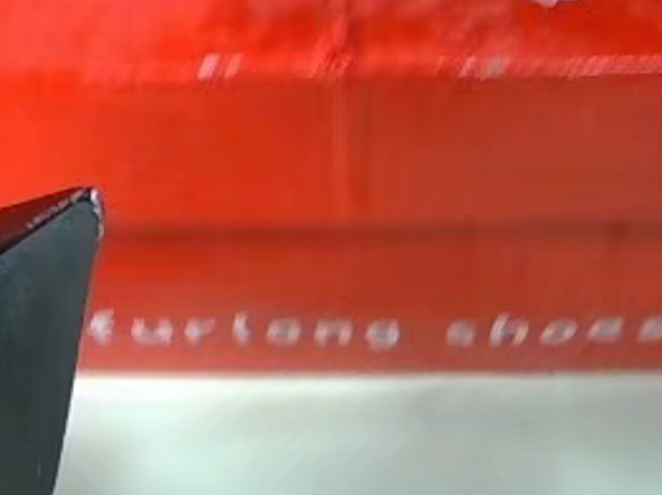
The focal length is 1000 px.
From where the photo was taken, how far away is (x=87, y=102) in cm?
13.3

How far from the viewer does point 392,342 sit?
17.6 centimetres

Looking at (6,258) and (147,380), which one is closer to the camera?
(6,258)

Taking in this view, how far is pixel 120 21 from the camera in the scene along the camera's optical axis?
13.7 centimetres

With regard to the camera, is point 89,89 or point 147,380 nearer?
point 89,89

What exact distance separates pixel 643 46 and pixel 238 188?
5.9cm

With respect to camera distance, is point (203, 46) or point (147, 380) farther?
point (147, 380)

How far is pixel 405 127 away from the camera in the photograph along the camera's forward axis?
13.5cm

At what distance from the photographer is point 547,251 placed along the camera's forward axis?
0.155 m

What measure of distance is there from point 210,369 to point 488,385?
50mm

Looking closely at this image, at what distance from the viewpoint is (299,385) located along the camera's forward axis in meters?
0.184

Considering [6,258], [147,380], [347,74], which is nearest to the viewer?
[6,258]

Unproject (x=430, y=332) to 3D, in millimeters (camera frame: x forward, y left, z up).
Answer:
(173, -17, -14)

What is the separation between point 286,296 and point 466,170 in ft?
0.134

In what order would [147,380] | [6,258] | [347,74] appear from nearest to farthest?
[6,258] < [347,74] < [147,380]

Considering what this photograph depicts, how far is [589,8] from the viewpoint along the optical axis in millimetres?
135

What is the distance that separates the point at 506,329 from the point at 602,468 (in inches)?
1.13

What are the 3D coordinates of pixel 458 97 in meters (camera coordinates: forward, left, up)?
(0.131, -0.017, 0.020)

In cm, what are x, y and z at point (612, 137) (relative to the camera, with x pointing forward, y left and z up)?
(13.6, -3.9, 1.5)

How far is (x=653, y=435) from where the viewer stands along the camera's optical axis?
0.572ft

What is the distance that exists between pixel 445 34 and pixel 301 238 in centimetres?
4.0

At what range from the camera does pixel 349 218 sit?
5.84 inches

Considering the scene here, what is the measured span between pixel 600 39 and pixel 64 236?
7.7 cm
